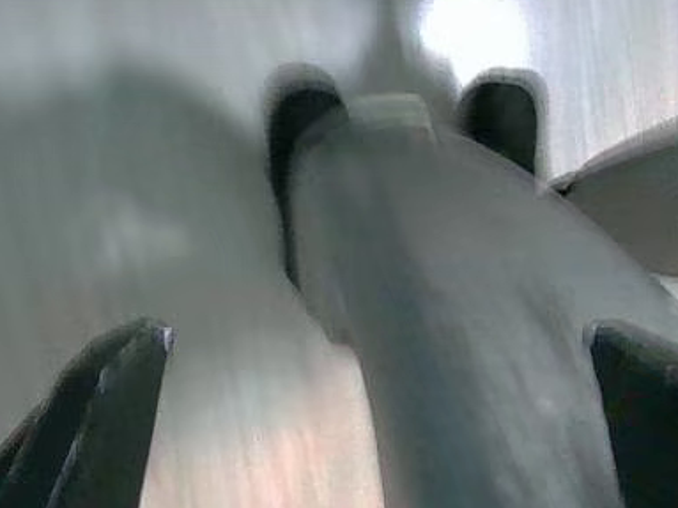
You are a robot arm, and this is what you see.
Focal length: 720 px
How far is the surface at x=291, y=66 away from the surface at x=489, y=25, in mm? No need to be exact.
=> 171
I need to know which of the surface at x=413, y=29 and the surface at x=117, y=400 is farther from the camera.
=> surface at x=413, y=29
How far is the surface at x=117, y=400 away from the surface at x=482, y=85, in mm? No need to be exact.
=> 466
Which lies at the greater depth: the surface at x=91, y=310 or the surface at x=482, y=85?
=> surface at x=91, y=310
Could you check which is nearer to the camera, the surface at x=66, y=409 or the surface at x=489, y=25?
=> surface at x=66, y=409
